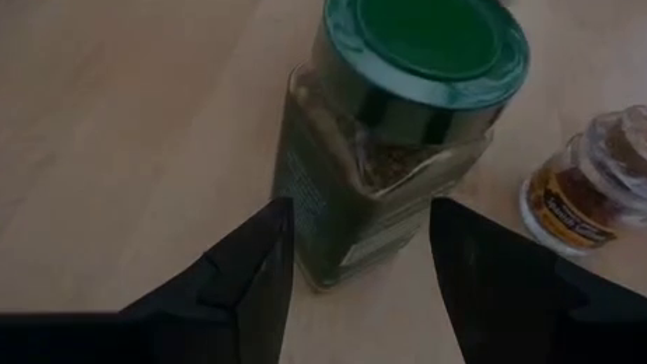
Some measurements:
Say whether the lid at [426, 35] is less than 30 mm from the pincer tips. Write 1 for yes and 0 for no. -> 0
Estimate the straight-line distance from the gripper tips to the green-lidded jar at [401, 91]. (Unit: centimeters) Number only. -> 4.0
